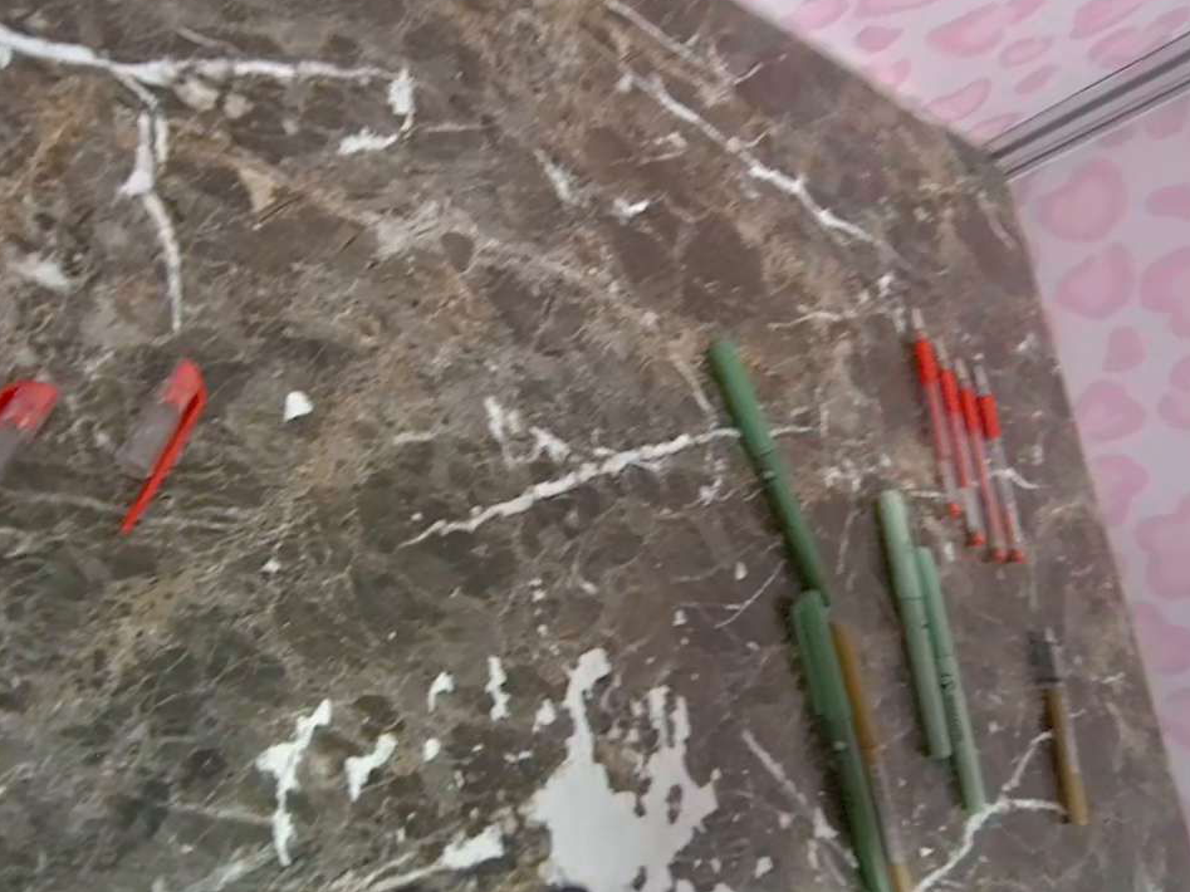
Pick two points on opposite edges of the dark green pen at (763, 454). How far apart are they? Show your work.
True span ≈ 13.6 cm
Endpoints: (717, 341), (826, 605)
Apparent span = √((826 - 717)² + (605 - 341)²) = 286 px
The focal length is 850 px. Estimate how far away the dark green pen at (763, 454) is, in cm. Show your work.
Depth = focal length · true span / apparent span = 850 · 13.6 / 286 = 40.4 cm
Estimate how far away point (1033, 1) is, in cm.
64.5
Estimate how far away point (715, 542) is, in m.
0.398
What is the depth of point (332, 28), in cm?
33.5
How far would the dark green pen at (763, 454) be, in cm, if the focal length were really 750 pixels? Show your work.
Depth = focal length · true span / apparent span = 750 · 13.6 / 286 = 35.7 cm
